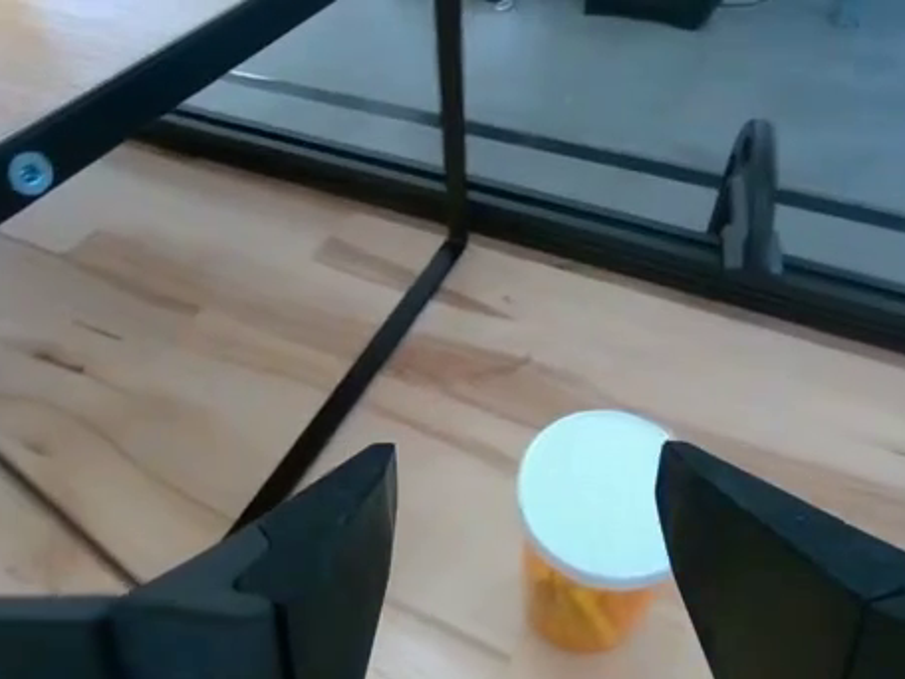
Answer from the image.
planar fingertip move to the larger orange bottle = right: 19 millimeters; down: 34 millimeters
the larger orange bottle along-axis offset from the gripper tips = 32 millimeters
